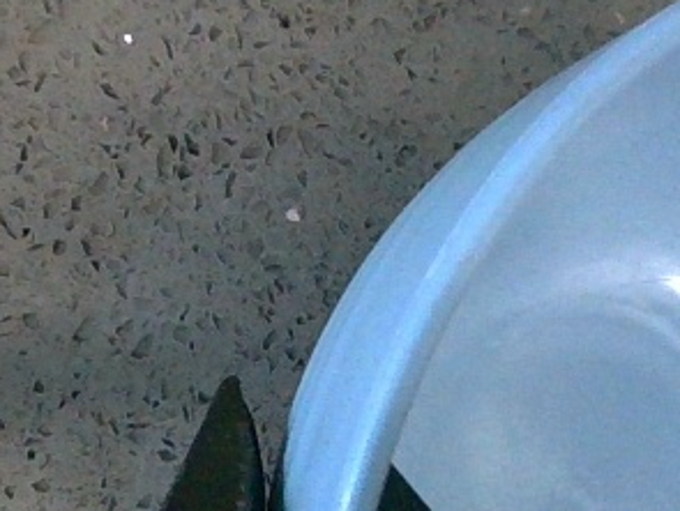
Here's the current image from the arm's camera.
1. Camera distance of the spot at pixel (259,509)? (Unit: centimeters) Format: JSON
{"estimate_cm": 7.9}
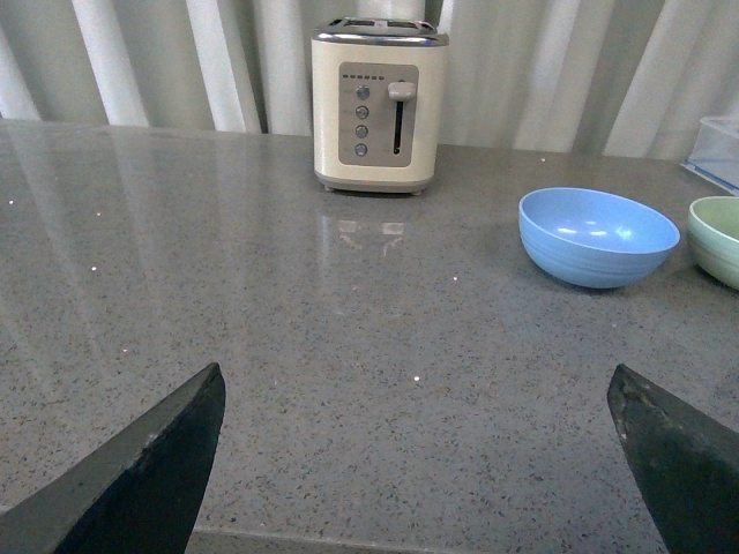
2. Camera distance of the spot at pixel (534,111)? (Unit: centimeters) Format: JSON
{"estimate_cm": 74.8}
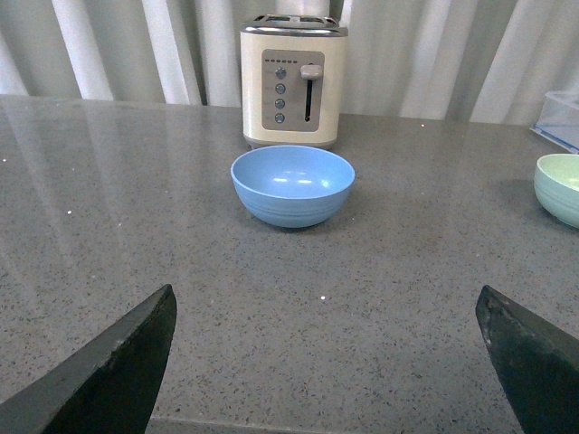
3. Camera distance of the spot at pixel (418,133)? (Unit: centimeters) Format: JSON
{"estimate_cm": 70.7}
